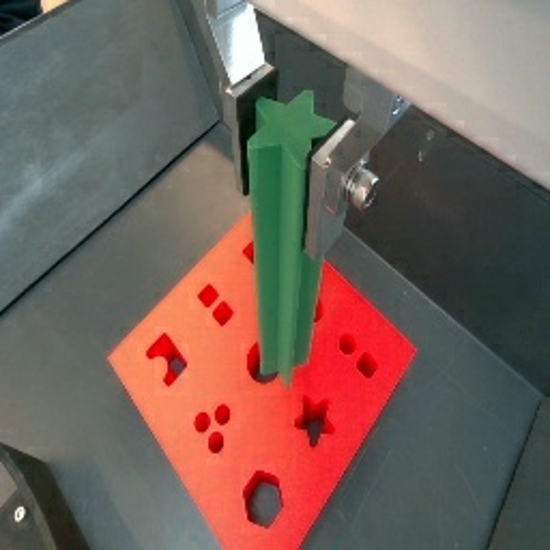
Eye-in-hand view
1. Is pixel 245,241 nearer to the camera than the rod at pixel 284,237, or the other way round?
the rod at pixel 284,237
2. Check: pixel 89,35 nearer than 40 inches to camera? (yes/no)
yes
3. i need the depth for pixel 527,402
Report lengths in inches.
around 14.7 inches
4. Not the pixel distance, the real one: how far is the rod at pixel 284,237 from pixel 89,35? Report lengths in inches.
around 17.9 inches
